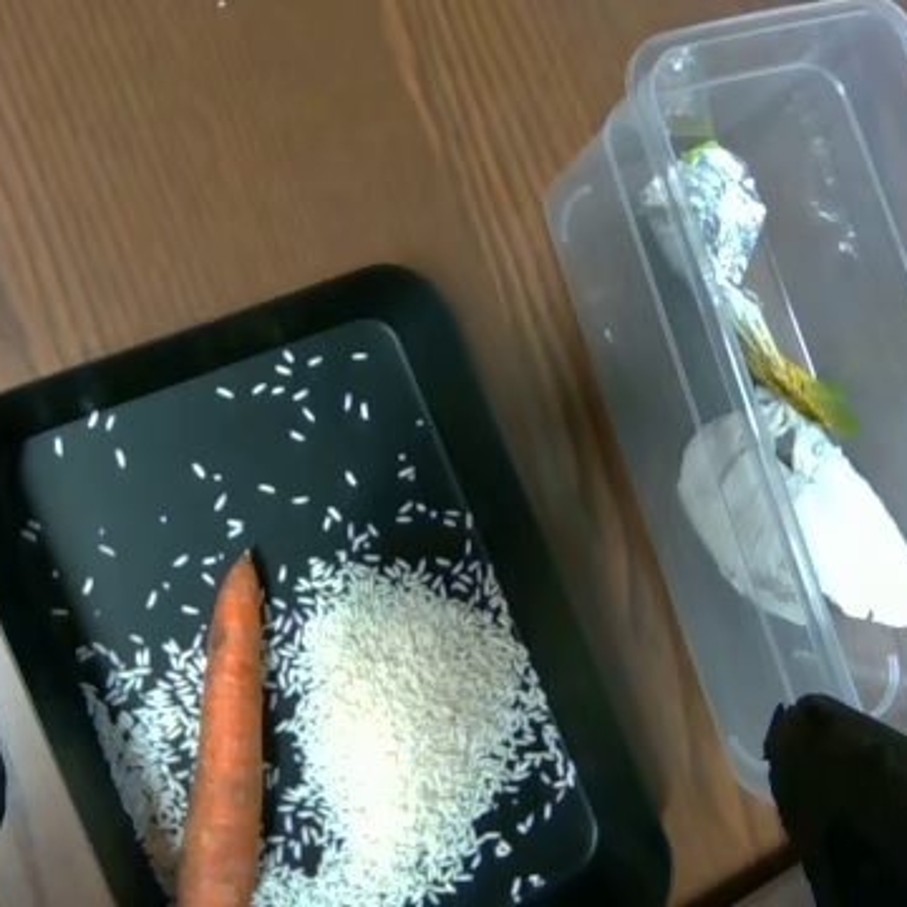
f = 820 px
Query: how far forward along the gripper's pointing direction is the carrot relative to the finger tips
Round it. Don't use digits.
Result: Thirteen centimetres
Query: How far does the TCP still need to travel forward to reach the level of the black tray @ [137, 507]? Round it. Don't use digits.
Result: Twenty centimetres
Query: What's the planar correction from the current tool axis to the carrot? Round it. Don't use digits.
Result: Five centimetres left, sixteen centimetres down
